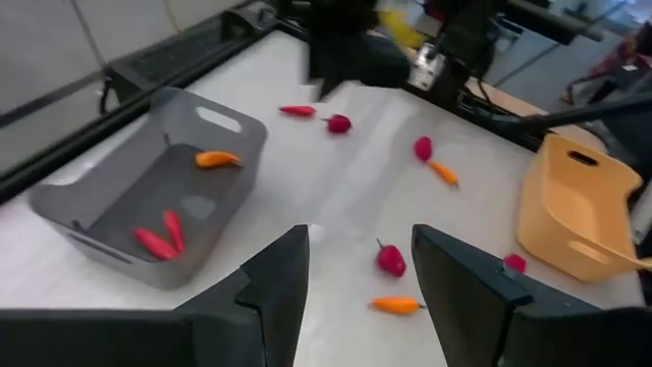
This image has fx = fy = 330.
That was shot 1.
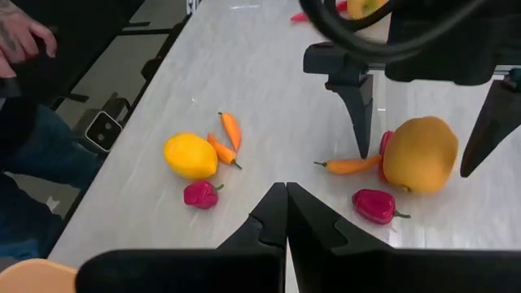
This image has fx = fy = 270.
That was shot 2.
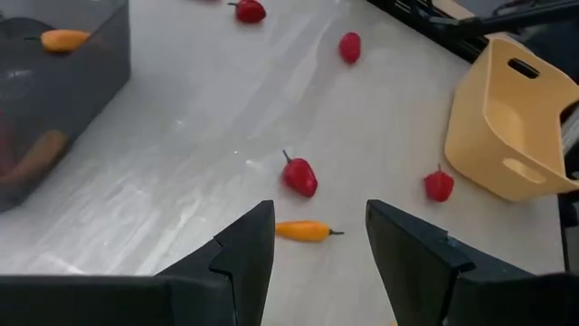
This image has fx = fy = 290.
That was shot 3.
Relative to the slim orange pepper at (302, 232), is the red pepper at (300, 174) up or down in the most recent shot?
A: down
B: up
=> B
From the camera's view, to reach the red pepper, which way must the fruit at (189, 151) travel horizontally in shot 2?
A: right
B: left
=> A
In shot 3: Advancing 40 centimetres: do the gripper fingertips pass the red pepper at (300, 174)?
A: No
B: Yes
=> B
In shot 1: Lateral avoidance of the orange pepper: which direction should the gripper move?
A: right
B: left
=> A
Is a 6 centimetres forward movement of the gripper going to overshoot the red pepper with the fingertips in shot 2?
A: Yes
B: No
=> B
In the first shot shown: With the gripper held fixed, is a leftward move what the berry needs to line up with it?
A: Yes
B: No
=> A
